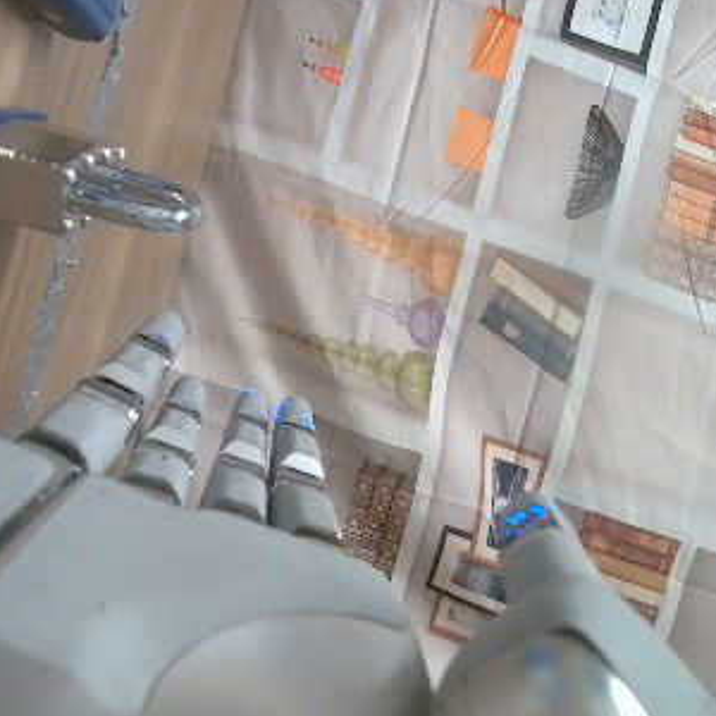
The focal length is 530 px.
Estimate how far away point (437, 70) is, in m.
0.540
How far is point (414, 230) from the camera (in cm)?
53.6
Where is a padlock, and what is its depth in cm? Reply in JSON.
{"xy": [51, 180], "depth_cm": 16.0}
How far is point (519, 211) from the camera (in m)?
0.543
